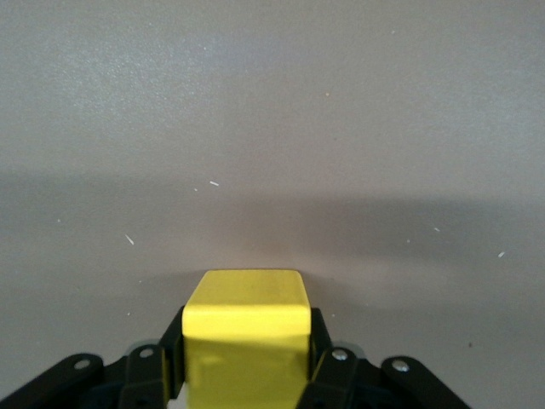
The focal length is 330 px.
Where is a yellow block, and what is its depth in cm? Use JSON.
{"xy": [247, 317], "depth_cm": 12.9}
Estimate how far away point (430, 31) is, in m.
0.148
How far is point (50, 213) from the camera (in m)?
0.169
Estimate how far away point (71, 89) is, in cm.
15.7
